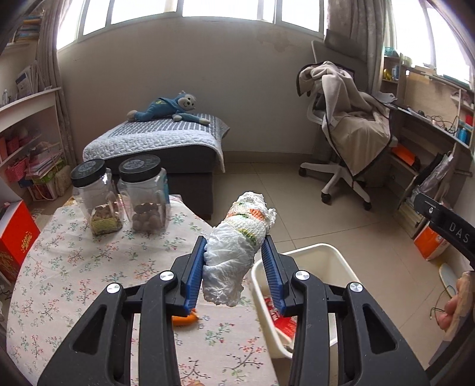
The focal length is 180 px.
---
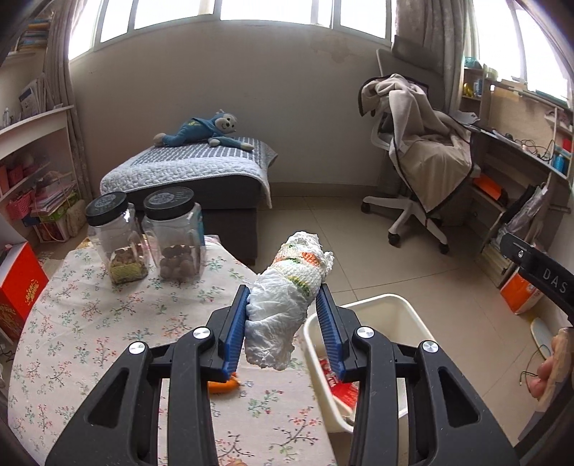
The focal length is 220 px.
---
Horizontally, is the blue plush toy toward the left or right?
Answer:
Left
